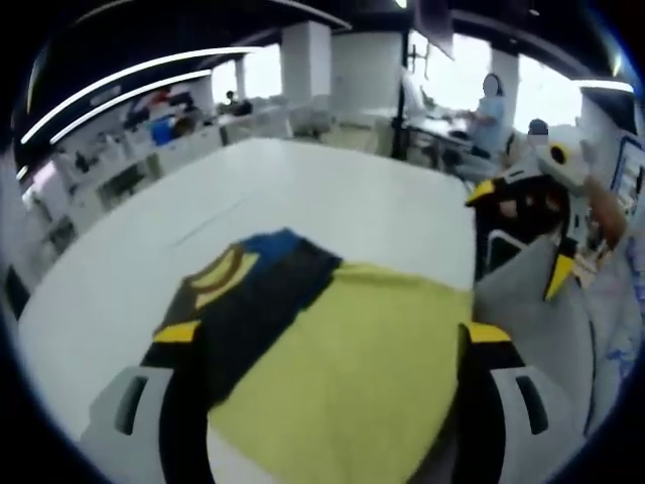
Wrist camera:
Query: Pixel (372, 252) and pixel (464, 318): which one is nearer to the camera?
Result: Pixel (464, 318)
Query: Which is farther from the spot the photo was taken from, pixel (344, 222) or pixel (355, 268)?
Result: Pixel (344, 222)
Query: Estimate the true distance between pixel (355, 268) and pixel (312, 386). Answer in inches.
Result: 7.7 inches
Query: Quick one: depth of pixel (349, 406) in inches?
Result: 7.3 inches
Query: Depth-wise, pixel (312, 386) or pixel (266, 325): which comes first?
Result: Pixel (312, 386)
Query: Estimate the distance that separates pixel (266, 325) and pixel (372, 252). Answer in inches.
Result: 8.7 inches
